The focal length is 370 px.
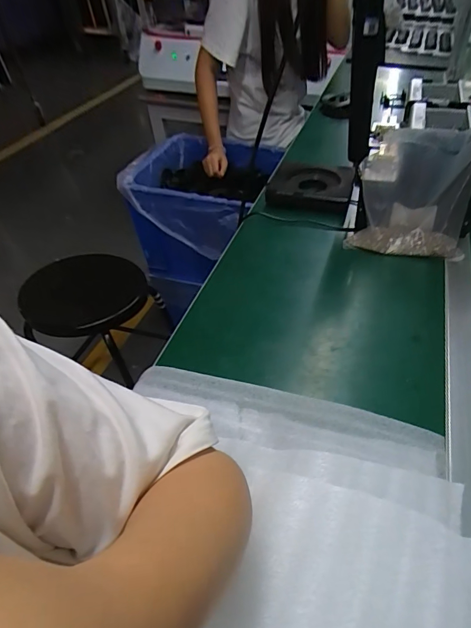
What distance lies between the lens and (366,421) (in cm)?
35.8

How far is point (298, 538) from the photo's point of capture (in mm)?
262

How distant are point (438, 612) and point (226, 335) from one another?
1.269 feet

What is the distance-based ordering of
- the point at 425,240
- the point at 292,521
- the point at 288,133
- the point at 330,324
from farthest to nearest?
the point at 288,133, the point at 425,240, the point at 330,324, the point at 292,521

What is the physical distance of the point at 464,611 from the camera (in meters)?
0.207

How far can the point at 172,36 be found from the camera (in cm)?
194.7

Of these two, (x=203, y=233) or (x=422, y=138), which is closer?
(x=422, y=138)

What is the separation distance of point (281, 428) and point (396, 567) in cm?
17.4

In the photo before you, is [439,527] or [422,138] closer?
[439,527]

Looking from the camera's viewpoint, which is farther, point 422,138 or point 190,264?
point 190,264

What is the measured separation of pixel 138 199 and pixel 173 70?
103.9cm

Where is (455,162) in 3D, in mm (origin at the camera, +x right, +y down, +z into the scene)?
(298, -189, 527)

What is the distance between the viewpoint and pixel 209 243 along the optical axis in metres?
1.196

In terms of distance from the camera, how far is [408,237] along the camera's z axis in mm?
602

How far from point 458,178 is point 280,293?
0.964 feet

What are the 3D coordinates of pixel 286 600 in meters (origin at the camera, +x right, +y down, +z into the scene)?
(0.036, 0.218, 0.229)

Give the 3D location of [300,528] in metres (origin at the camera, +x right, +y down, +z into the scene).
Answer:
(0.053, 0.180, 0.267)

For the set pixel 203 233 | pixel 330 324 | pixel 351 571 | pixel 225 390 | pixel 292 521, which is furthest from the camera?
pixel 203 233

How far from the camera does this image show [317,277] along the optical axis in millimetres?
574

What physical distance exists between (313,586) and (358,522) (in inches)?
2.55

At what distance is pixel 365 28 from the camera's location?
58.5 centimetres

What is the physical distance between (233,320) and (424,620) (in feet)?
1.341

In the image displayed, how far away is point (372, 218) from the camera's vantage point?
0.635m
